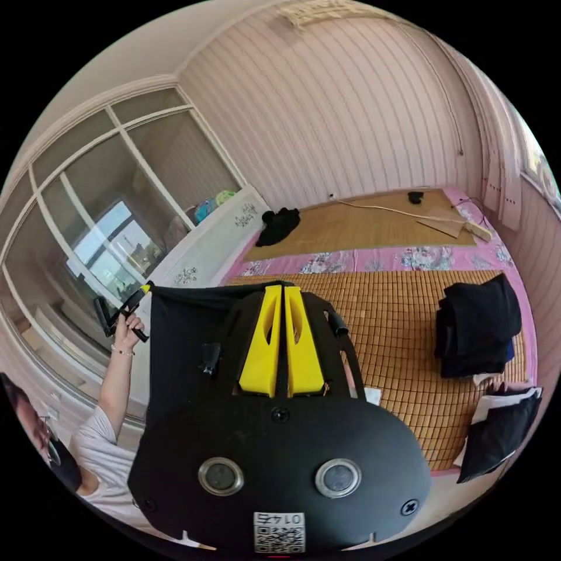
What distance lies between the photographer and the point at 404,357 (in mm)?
441

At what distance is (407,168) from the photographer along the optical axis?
2.944 ft

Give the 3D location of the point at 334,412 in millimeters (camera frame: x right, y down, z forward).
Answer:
(18, 42, 43)

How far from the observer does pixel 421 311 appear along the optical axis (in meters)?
0.499

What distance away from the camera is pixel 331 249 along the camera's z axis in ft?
3.220

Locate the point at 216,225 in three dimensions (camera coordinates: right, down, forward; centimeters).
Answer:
(-59.0, -54.8, 136.9)

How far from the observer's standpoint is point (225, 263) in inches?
56.20

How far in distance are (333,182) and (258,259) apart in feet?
3.303

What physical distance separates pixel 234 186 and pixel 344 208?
3.963ft

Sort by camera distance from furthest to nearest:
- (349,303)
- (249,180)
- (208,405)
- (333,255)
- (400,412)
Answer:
(249,180) > (333,255) > (349,303) > (400,412) > (208,405)

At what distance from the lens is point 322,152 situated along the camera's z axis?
1122 mm

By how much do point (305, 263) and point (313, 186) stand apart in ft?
3.108

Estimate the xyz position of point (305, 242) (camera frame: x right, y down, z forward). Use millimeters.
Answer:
(175, -315, 1162)

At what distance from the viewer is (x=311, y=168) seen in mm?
1282

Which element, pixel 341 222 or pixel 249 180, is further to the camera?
pixel 249 180

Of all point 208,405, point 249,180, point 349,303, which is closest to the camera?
point 208,405

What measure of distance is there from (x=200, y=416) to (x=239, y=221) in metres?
1.700

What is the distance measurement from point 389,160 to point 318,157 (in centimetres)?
62.2

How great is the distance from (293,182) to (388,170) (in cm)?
92.1

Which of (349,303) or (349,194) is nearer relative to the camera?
(349,303)

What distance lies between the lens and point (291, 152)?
1216 millimetres

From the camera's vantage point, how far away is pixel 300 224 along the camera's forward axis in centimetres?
138.5

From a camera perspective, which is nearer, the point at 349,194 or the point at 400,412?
the point at 400,412
